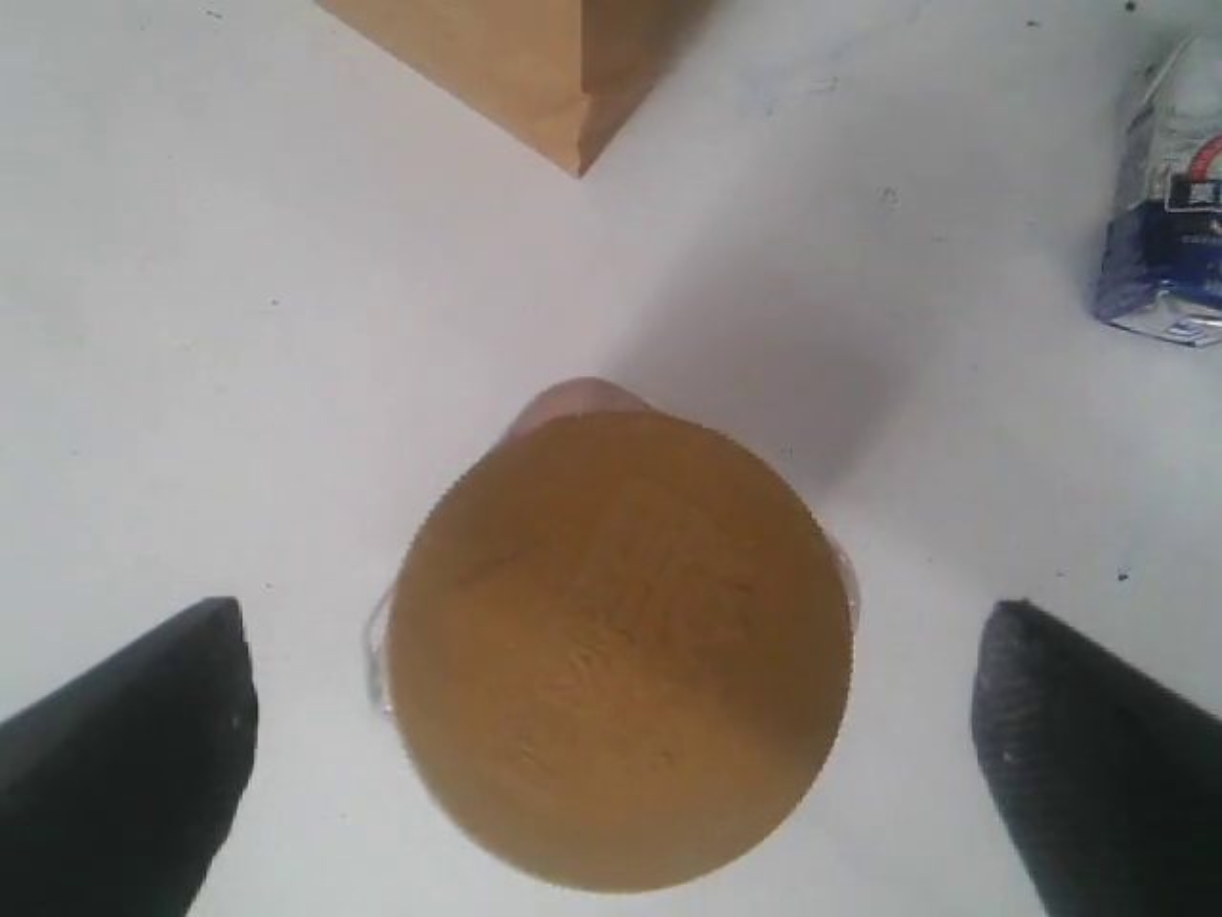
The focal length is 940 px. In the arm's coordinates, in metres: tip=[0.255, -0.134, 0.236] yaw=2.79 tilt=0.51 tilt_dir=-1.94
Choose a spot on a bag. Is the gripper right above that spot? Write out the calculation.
Bag: at (558, 71)
Spot straight below the gripper: (612, 627)
Gap right in the image ≈ -0.017 m
Gap up in the image ≈ 0.162 m
Image right, in the arm's axes = (cos(yaw), sin(yaw)) = (cos(2.79), sin(2.79)) = (-0.939, 0.344)
Image up, in the arm's axes = (-sin(yaw), cos(yaw)) = (-0.344, -0.939)
Move = gap right × image right + gap up × image up = -0.017 × (-0.939, 0.344) + 0.162 × (-0.344, -0.939) = (-0.040, -0.158) m
New position = tip + move = (0.255, -0.134) + (-0.040, -0.158) = (0.215, -0.292) m
Distance to move = √((-0.040)² + (-0.158)²) = 0.163 m
Lined up (within 0.02 m)? 0.163 ≥ 0.02, so no
